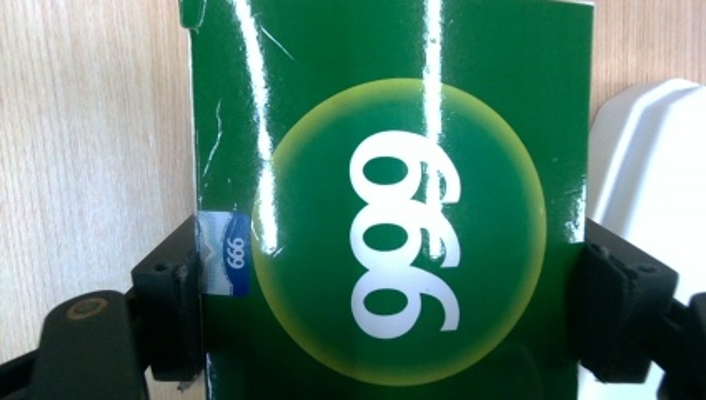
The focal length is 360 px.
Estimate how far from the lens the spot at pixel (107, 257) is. 13.2cm
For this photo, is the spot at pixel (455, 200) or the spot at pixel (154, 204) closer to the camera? The spot at pixel (455, 200)
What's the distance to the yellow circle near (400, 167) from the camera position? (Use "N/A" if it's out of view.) 7.0cm
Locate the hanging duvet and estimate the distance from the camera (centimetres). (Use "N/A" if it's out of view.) N/A
